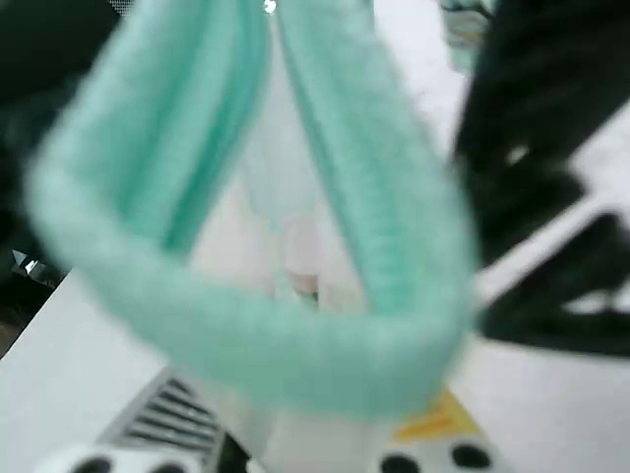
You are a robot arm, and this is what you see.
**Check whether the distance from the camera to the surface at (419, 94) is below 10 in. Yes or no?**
no

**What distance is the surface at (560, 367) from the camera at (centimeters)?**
Close to 22.5 cm.

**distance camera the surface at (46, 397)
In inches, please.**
I'd estimate 16.4 in.

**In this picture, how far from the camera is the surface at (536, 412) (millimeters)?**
Its depth is about 221 mm.

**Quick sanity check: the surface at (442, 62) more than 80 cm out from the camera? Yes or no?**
no

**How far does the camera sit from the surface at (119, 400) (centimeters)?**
It's 36.7 cm away.

